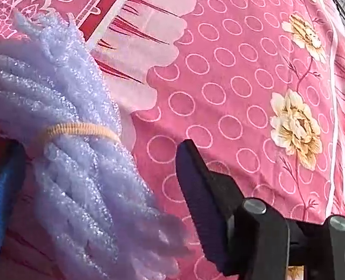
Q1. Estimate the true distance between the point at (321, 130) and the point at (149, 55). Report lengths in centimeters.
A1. 12.9

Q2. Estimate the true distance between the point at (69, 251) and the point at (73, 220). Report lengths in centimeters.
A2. 1.0

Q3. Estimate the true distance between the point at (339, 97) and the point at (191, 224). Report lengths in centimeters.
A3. 17.6

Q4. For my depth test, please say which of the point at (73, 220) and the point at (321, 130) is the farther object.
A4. point at (321, 130)

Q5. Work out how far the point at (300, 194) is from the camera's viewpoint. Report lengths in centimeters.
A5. 16.9

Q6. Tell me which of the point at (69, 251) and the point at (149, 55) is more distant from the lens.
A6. point at (149, 55)

